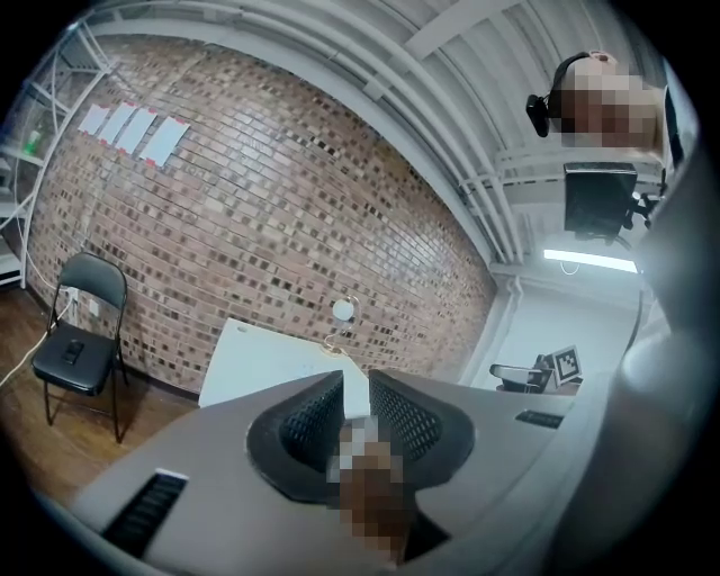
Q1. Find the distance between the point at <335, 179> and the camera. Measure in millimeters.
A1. 1016 mm

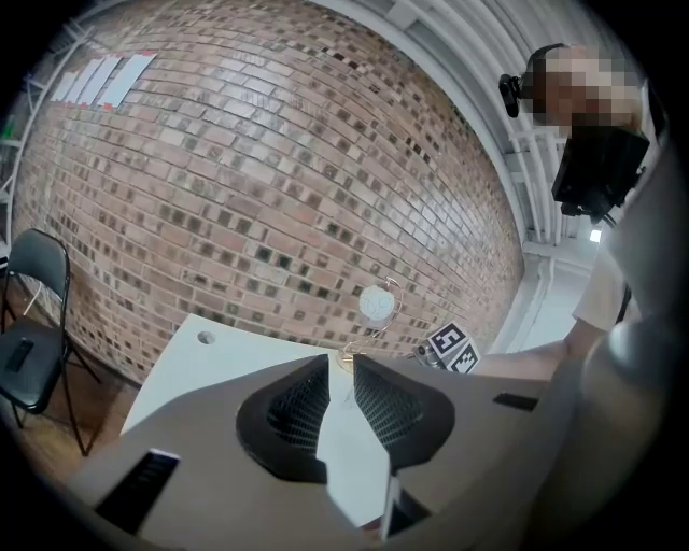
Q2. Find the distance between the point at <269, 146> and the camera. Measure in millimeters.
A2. 442 mm

